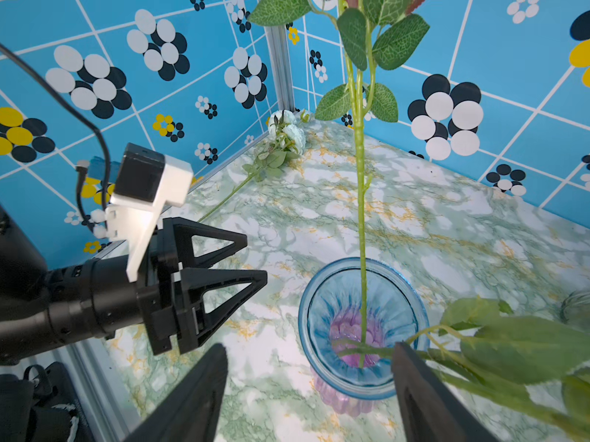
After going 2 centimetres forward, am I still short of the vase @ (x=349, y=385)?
Yes.
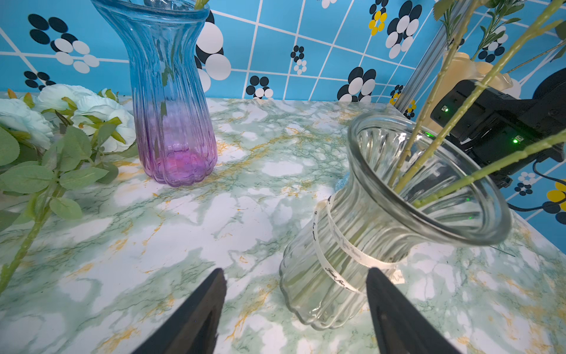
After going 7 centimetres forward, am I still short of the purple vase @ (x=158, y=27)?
Yes.
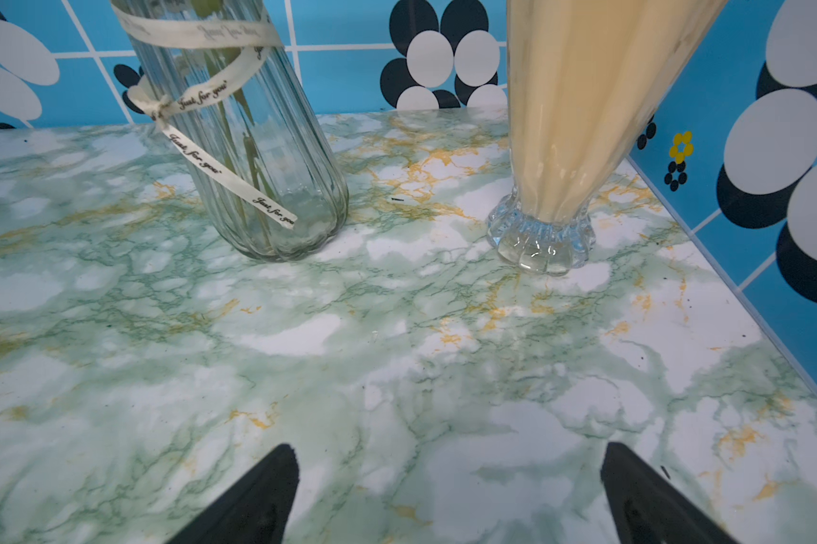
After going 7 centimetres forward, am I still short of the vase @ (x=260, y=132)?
Yes.
